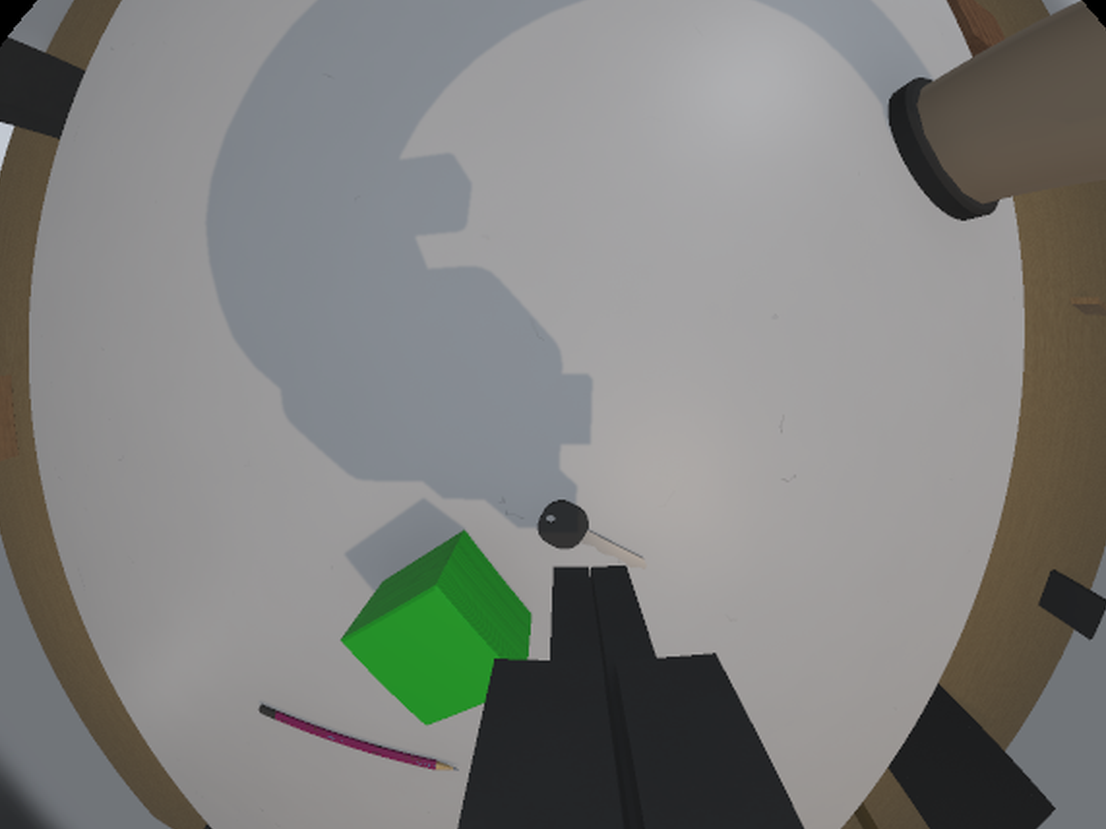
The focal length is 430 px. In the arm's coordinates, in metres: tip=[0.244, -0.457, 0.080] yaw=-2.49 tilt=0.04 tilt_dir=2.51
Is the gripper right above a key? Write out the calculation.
Key: at (578, 531)
Where the gripper would land: (581, 538)
Error right in the picture ≈ -0.001 m
Error up in the picture ≈ 0.003 m
Picture right, in the arm's axes = (cos(yaw), sin(yaw)) = (cos(-2.49), sin(-2.49)) = (-0.795, -0.606)
Picture up, in the arm's axes = (-sin(yaw), cos(yaw)) = (0.606, -0.795)
Move = error right · picture right + error up · picture up = -0.001 · (-0.795, -0.606) + 0.003 · (0.606, -0.795) = (0.003, -0.002) m
Target = tip + move = (0.244, -0.457) + (0.003, -0.002) = (0.247, -0.459) m
Distance to move = √(0.003² + (-0.002)²) = 0.004 m
Lined up (within 0.02 m)? 0.004 < 0.02, so yes
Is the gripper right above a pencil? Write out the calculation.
Pencil: at (353, 740)
Where the gripper would land: (581, 538)
Error right in the picture ≈ -0.140 m
Error up in the picture ≈ -0.151 m
Picture right, in the arm's axes = (cos(yaw), sin(yaw)) = (cos(-2.49), sin(-2.49)) = (-0.795, -0.606)
Picture up, in the arm's axes = (-sin(yaw), cos(yaw)) = (0.606, -0.795)
Move = error right · picture right + error up · picture up = -0.140 · (-0.795, -0.606) + (-0.151) · (0.606, -0.795) = (0.020, 0.205) m
Target = tip + move = (0.244, -0.457) + (0.020, 0.205) = (0.264, -0.252) m
Distance to move = √(0.020² + 0.205²) = 0.206 m
Lined up (within 0.02 m)? 0.206 ≥ 0.02, so no
